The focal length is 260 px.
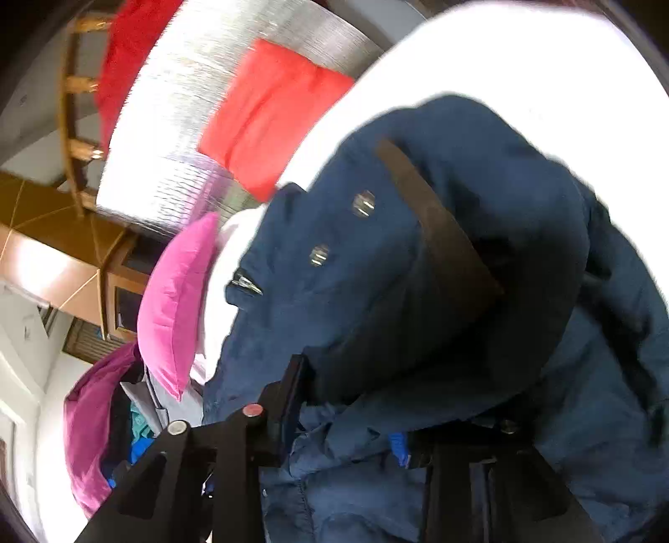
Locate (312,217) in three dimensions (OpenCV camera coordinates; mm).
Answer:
(-22, -66, 213)

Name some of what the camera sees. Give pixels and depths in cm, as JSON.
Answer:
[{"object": "jacket", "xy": [460, 259], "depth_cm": 7.8}]

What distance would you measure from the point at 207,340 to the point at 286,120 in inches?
21.25

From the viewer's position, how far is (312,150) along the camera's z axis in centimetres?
39.0

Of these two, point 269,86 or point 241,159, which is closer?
point 269,86

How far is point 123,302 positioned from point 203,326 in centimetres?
56.7

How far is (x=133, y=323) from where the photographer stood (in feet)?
2.684

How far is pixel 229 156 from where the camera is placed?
604mm

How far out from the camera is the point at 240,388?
0.597 ft

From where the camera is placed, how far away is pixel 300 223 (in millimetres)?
233

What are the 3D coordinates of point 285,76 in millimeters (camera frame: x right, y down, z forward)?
(-130, -534, 450)

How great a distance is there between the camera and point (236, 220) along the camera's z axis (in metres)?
0.542

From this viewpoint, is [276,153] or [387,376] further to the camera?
[276,153]

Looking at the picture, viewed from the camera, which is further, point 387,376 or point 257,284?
point 257,284

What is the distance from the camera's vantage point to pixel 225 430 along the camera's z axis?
65mm

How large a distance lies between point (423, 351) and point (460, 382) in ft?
0.056

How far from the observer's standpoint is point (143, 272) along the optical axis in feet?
2.431

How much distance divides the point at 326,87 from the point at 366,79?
0.507 feet
